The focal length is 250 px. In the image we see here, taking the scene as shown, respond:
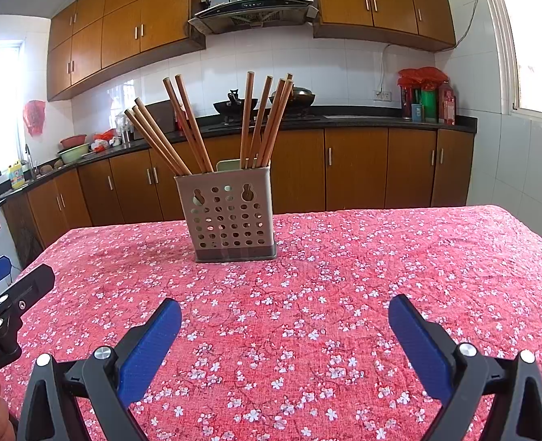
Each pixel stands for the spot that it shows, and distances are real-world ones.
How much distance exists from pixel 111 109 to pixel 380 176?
2442mm

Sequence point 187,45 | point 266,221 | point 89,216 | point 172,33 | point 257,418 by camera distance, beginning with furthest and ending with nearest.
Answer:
point 89,216 → point 187,45 → point 172,33 → point 266,221 → point 257,418

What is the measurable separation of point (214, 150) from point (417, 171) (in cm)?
133.5

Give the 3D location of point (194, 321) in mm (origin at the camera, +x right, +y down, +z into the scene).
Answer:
(-90, 116, 264)

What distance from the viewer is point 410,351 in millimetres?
79

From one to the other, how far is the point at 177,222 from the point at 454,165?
1.800 meters

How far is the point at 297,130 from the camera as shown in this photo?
55.47 inches

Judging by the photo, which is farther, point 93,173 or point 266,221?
point 93,173

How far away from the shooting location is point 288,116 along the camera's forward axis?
159.4 cm

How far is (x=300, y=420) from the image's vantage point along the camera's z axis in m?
0.153

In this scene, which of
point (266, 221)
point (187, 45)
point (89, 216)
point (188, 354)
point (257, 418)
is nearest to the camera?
point (257, 418)

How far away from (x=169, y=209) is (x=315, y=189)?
3.283 ft

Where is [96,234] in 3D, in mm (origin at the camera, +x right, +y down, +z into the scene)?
(-434, 31, 511)

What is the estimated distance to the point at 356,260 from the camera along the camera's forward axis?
349mm

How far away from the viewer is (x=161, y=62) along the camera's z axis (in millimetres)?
1720

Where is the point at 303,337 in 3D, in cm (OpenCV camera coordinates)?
(3.2, 12.0, 23.4)

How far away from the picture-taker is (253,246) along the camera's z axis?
0.370 meters

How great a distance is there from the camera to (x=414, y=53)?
156.5 cm

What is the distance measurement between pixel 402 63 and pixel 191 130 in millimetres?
2211

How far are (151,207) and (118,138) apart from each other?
902 mm

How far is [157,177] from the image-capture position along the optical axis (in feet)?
5.102

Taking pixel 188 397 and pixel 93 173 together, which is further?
pixel 93 173

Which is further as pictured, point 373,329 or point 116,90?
point 116,90
